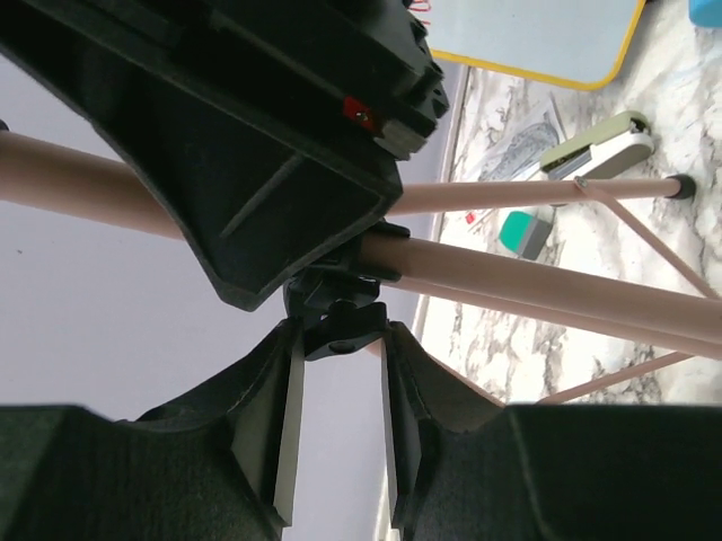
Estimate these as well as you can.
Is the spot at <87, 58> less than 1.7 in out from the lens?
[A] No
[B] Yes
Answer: A
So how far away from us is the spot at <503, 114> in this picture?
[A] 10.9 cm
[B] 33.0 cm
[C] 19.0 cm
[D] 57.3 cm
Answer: D
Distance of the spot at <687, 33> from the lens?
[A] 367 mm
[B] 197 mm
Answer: A
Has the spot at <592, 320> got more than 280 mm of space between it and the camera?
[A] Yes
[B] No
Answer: B
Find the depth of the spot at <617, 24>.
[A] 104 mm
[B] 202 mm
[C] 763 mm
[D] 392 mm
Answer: D
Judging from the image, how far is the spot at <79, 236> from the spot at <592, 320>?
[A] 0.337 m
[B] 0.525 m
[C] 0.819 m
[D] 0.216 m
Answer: B
